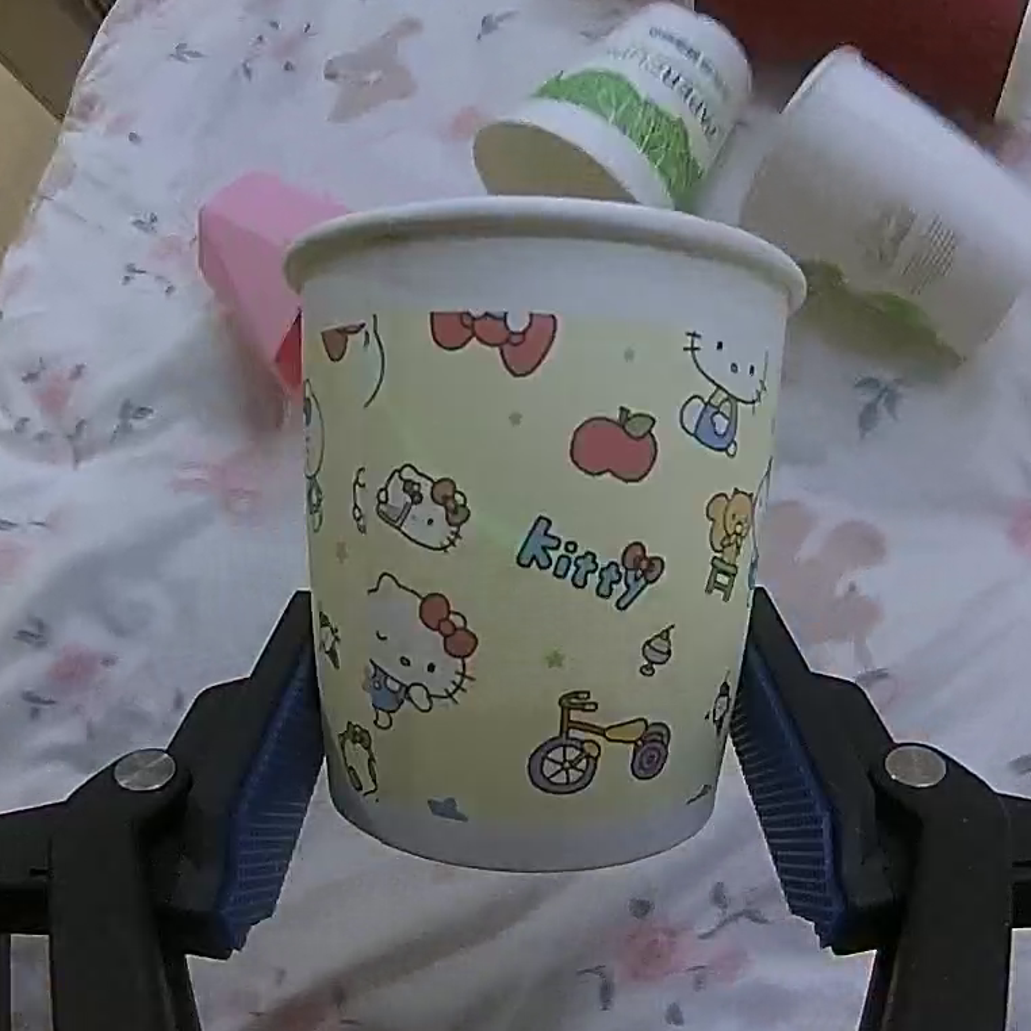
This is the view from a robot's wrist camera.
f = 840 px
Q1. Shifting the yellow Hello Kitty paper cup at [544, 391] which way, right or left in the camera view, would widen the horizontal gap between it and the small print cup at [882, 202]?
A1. Left.

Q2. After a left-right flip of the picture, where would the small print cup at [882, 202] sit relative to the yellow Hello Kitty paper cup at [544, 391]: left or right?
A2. Left.

